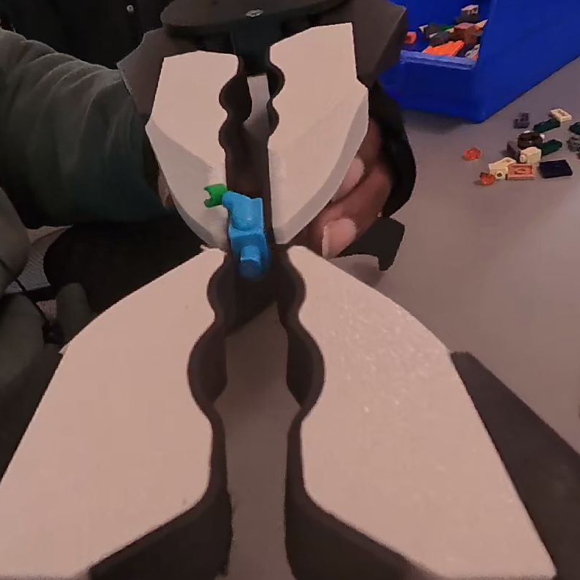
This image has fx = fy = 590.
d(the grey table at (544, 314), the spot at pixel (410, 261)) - 79 mm
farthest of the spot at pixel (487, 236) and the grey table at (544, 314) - the spot at pixel (487, 236)
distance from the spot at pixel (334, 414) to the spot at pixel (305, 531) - 18 mm
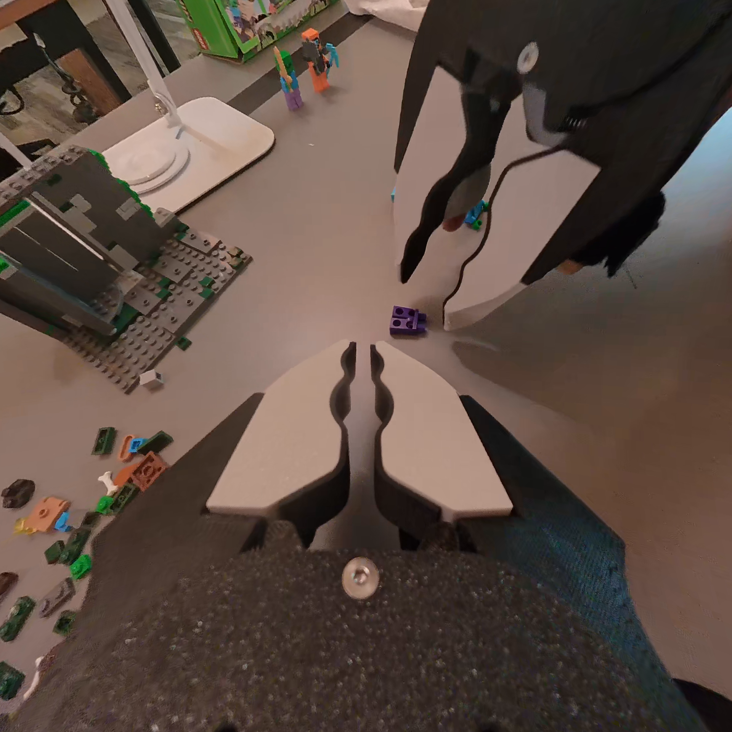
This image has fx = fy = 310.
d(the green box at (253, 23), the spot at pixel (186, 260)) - 358 mm
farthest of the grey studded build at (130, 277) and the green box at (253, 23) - the green box
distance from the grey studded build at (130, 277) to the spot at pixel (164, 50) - 1403 mm
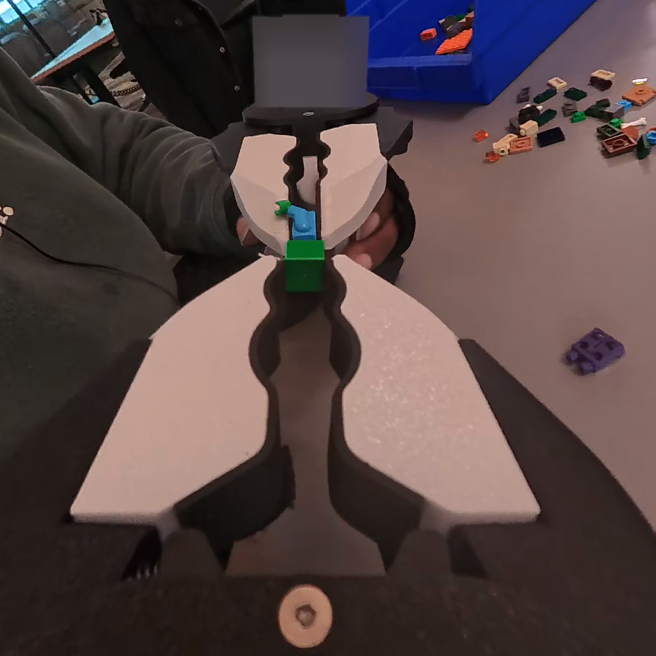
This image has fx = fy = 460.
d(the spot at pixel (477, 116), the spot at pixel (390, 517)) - 420 mm
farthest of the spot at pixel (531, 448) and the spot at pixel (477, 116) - the spot at pixel (477, 116)
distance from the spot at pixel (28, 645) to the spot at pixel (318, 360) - 257 mm
